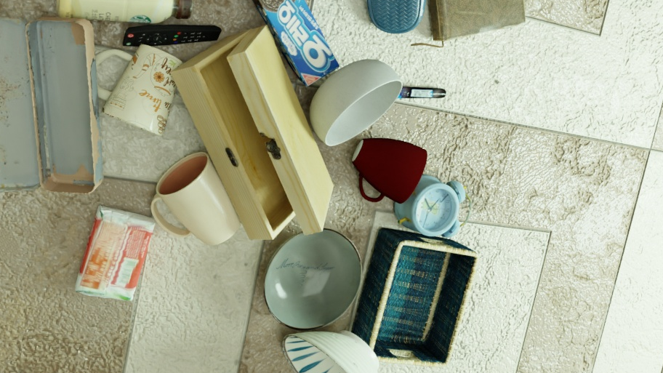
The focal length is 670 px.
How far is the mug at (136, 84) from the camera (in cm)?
84.0
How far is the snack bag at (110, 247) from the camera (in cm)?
87.8
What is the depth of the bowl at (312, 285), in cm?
95.8
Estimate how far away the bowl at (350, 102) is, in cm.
90.5
